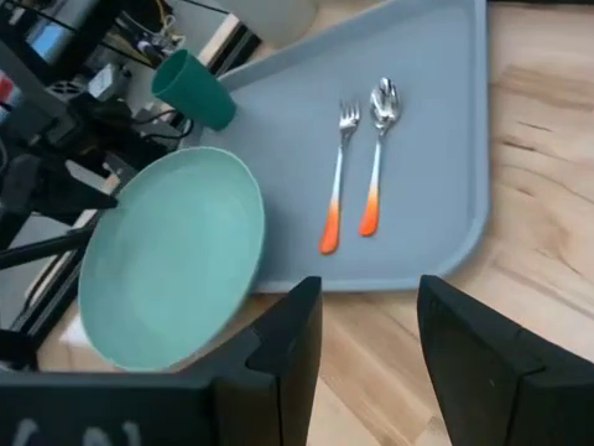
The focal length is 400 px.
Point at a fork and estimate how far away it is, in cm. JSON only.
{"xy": [350, 109], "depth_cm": 47.2}
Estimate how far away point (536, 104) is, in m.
0.342
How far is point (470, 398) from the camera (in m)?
0.073
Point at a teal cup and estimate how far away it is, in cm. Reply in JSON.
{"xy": [186, 87], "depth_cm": 55.9}
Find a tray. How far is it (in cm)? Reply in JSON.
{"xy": [415, 41], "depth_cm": 46.2}
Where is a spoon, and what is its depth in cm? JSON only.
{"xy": [384, 100], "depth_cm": 42.6}
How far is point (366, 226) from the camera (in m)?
0.381
